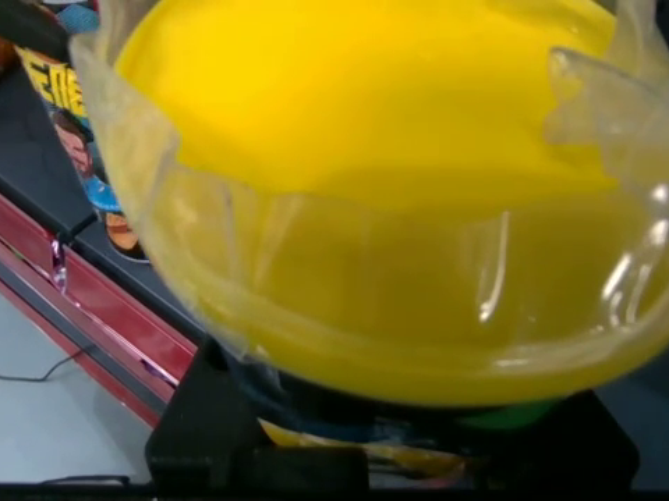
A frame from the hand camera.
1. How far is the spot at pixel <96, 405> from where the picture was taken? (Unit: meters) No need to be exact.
1.12
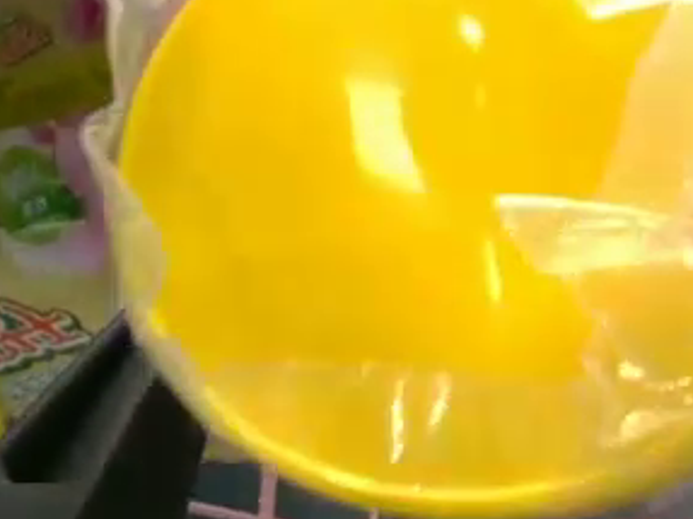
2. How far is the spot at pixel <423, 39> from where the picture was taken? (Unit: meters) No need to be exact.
0.07
